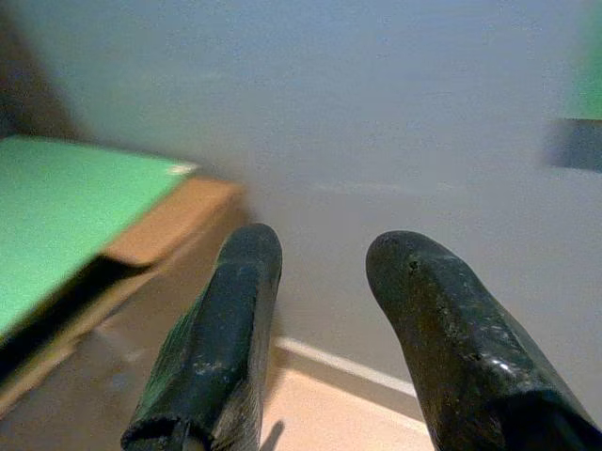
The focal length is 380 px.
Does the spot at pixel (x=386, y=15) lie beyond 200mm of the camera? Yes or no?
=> yes
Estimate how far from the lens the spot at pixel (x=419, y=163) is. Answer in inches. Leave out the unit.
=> 15.9
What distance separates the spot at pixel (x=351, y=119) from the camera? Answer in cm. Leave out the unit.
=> 41.1
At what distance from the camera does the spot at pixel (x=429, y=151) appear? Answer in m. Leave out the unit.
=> 0.390
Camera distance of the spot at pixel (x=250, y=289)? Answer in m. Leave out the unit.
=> 0.066
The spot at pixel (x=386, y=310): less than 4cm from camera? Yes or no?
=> no
